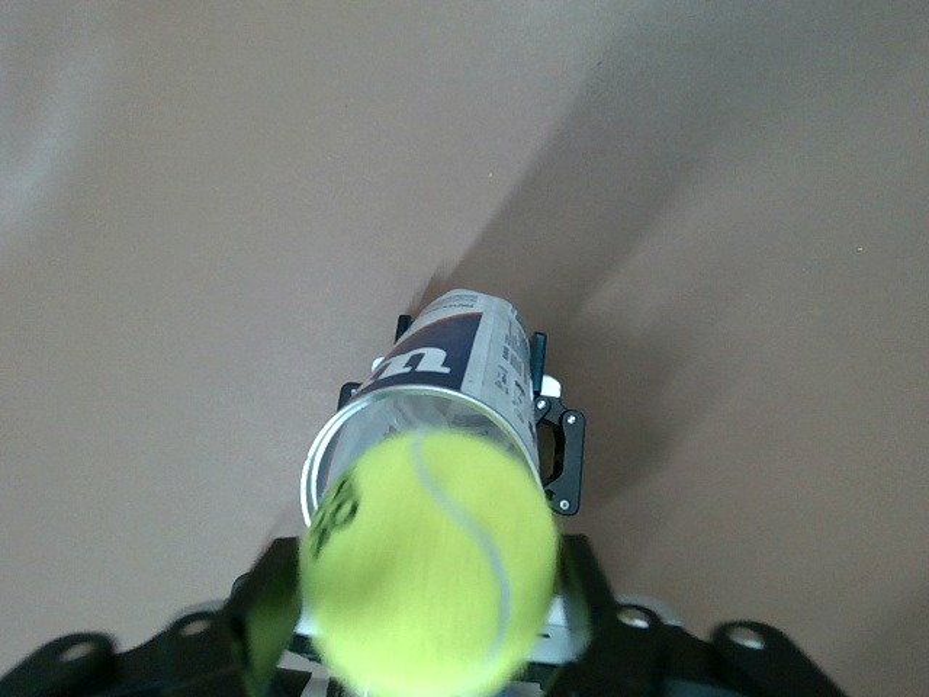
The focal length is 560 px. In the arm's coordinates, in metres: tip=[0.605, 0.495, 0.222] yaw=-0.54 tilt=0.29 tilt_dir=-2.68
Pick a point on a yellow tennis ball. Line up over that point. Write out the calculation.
Yellow tennis ball: pixel (431, 558)
Spot straight below the gripper: (430, 555)
Gap right in the image ≈ 0.006 m
Gap up in the image ≈ 0.025 m
Image right, in the arm's axes = (cos(yaw), sin(yaw)) = (cos(-0.54), sin(-0.54)) = (0.858, -0.514)
Image up, in the arm's axes = (-sin(yaw), cos(yaw)) = (0.514, 0.858)
Move = gap right * image right + gap up * image up = 0.006 * (0.858, -0.514) + 0.025 * (0.514, 0.858) = (0.018, 0.018) m
Target = tip + move = (0.605, 0.495) + (0.018, 0.018) = (0.623, 0.513) m
Length of the move = sqrt(0.018^2 + 0.018^2) = 0.025 m
Lined up already (within 0.02 m)? 0.025 >= 0.02, so no
